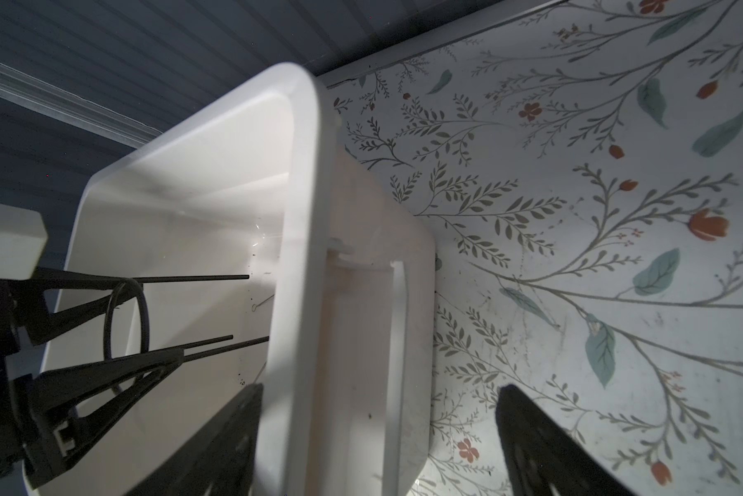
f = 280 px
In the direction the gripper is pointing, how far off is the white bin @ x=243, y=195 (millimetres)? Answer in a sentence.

The approach depth from the fingertips to the white bin @ x=243, y=195 is about 160 mm.

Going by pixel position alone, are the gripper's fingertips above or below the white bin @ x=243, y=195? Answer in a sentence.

The gripper's fingertips appear below the white bin @ x=243, y=195 in the image.

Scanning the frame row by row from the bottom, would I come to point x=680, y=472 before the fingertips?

Yes.

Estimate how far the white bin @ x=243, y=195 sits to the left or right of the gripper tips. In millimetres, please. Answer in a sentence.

To be in line with the white bin @ x=243, y=195, the fingertips should slide 110 mm to the left.

